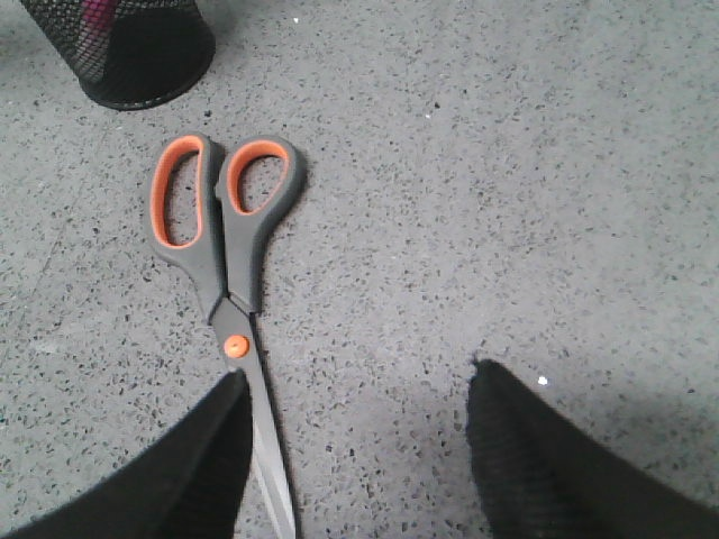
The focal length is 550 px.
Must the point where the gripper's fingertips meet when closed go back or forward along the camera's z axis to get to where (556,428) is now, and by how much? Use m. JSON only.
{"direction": "back", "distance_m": 0.032}

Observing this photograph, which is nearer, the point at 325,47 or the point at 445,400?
the point at 445,400

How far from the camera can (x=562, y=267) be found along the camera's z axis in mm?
237

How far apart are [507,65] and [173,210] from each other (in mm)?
192

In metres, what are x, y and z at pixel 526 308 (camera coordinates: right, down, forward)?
(0.068, 0.021, 0.231)

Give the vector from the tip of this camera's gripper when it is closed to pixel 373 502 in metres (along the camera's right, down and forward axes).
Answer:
(0.003, 0.058, 0.087)

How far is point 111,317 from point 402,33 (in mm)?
220

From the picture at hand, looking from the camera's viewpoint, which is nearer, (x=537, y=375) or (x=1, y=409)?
(x=537, y=375)

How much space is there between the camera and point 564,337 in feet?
0.732

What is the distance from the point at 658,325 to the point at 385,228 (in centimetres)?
12.0

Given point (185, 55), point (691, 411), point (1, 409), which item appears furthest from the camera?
point (185, 55)

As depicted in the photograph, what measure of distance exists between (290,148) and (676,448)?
0.207 m

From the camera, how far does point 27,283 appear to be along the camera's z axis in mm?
269

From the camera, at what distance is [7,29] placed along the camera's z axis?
371mm

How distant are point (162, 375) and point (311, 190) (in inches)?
4.35

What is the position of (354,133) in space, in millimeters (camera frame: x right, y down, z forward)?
(-5, -66, 289)

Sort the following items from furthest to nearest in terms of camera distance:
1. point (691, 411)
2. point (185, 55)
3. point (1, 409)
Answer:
point (185, 55) → point (1, 409) → point (691, 411)

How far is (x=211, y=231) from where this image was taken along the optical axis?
259mm

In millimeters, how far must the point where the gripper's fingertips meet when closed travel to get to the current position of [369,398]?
108

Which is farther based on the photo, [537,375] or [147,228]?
[147,228]

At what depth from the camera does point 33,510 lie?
8.59 inches

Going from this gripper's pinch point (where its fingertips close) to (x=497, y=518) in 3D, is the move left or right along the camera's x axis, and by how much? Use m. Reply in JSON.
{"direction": "right", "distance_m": 0.023}

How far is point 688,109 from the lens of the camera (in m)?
0.268

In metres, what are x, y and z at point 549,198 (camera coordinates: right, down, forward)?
(0.086, -0.028, 0.255)

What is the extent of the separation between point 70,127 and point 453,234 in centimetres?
22.9

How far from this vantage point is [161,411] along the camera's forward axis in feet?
0.757

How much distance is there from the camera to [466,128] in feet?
0.921
